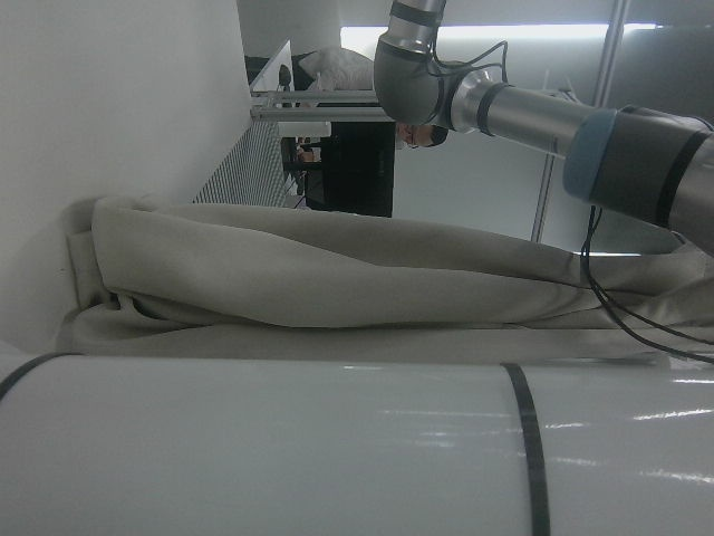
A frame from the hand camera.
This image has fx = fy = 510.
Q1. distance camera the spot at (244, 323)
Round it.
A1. 0.65 m

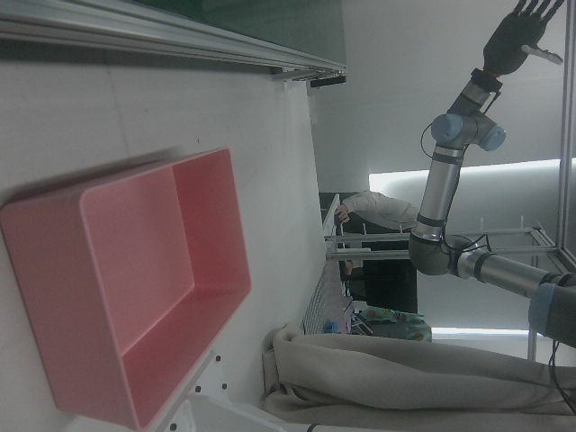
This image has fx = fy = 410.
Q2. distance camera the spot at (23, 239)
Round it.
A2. 0.37 m

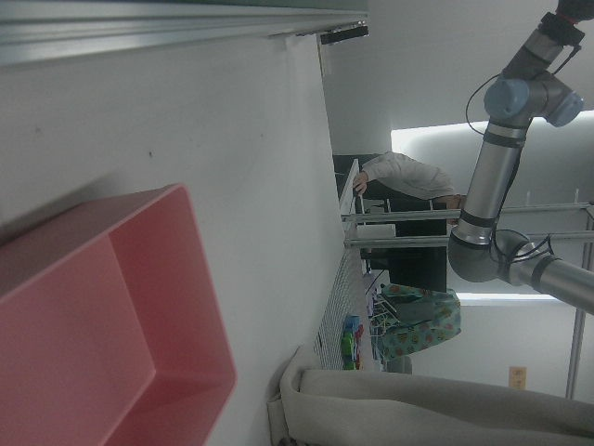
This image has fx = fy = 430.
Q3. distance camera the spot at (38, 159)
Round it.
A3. 0.37 m

